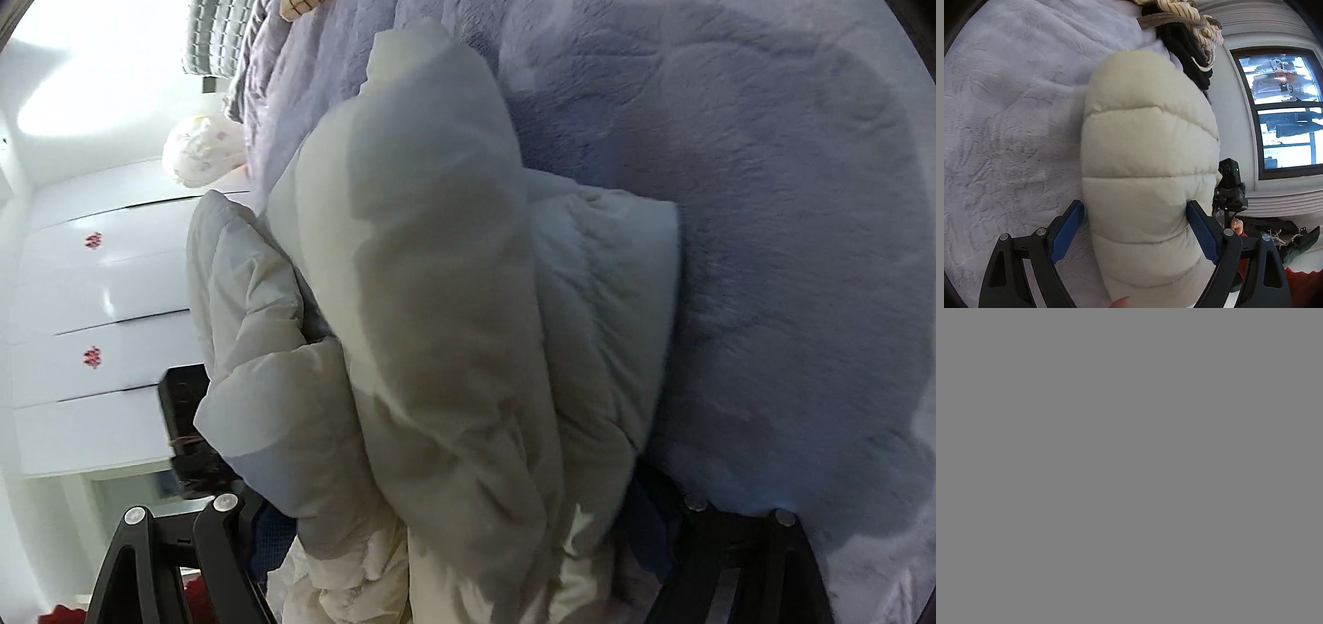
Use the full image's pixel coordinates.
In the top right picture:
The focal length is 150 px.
The cream quilted puffer jacket located at <1147, 166> sits 9.9 centimeters from the camera.
Point <1222, 133> sits 109.5 centimeters from the camera.
Point <1174, 173> sits 10.4 centimeters from the camera.
The segment joining point <1061, 53> and point <1157, 122> has a length of 12.5 centimeters.
